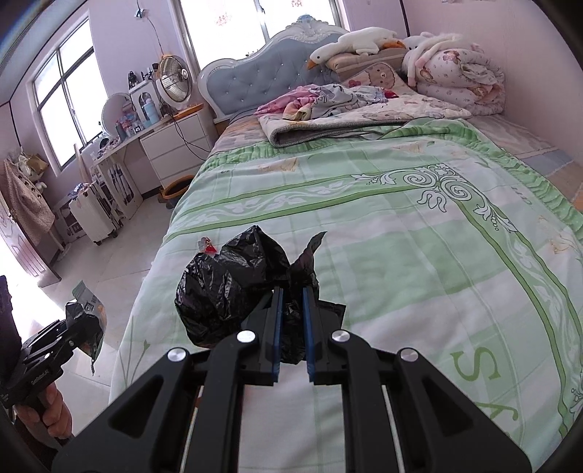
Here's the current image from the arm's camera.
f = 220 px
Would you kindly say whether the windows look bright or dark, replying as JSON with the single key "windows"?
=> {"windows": "bright"}
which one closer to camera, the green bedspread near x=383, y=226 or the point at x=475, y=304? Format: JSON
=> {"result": "point at x=475, y=304"}
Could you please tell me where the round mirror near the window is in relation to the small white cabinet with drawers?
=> The round mirror is above the white cabinet.
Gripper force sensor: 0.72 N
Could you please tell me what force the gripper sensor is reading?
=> 0.72 N
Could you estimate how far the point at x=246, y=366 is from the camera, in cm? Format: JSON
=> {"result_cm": 7}
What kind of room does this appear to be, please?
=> It appears to be a bedroom.
